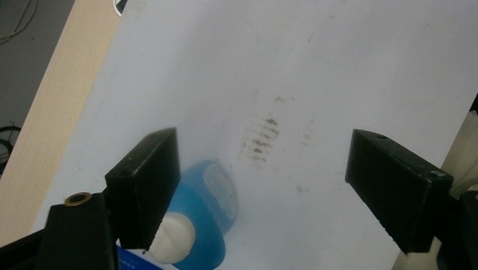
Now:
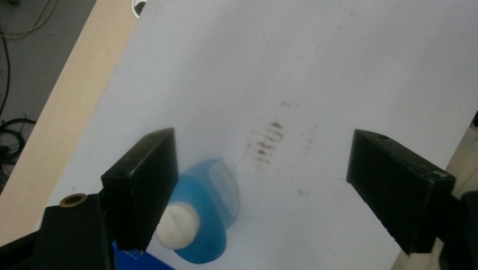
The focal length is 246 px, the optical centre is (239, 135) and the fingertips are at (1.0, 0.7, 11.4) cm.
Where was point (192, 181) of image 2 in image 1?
[186, 188]
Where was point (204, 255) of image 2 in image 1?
[203, 265]
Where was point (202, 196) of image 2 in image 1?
[196, 204]
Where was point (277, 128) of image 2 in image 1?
[273, 125]
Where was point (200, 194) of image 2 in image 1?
[194, 201]
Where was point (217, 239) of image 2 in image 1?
[215, 247]
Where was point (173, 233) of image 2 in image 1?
[166, 248]
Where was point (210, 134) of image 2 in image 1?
[203, 134]
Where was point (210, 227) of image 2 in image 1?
[206, 236]
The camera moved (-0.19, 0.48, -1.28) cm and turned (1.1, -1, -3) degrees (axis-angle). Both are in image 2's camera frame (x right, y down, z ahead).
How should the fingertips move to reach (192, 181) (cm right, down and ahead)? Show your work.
Match in image 1: (186, 188)
Lens distortion: small
With the camera's turn undone = (186, 188) rotated by (-1.1, 1, 3) degrees = (187, 190)
Shift in y = 190 − 181 = 9 px, too small to triangulate
Depth by eye ≈ 21.1 cm
Right of the camera = (x − centre x) × depth / focal length = (192 − 239) × 21.1 / 246 = -4.0 cm
Down from the camera = (y − centre y) × depth / focal length = (181 − 135) × 21.1 / 246 = 3.9 cm
Offset = (right, down, depth) − fingertips = (-4.0, 3.9, 21.1) − (1.0, 0.7, 11.4) = (-5.0, 3.2, 9.7) cm
Between the fingers? no
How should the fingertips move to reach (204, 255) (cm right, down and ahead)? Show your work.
Match in image 1: (203, 265)
Lens distortion: small
With the camera's turn undone = (203, 265) rotated by (-1.1, 1, 3) degrees = (200, 269)
Shift in y = 269 − 255 = 14 px
Pixels from centre = 269 − 135 = 134 px
Depth = (focal length × move down − pixels from centre × move ahead) / shift = (246 × 0.48 − 134 × (-1.28)) / 14 = (118.08 − (-171.52)) / 14 = 289.6 / 14 = 20.7 cm
Right of the camera ≈ -2.9 cm
Down from the camera ≈ 10.3 cm
Offset = (right, down, depth) − fingertips = (-2.9, 10.3, 20.7) − (1.0, 0.7, 11.4) = (-3.9, 9.6, 9.3) cm
Between the fingers? no
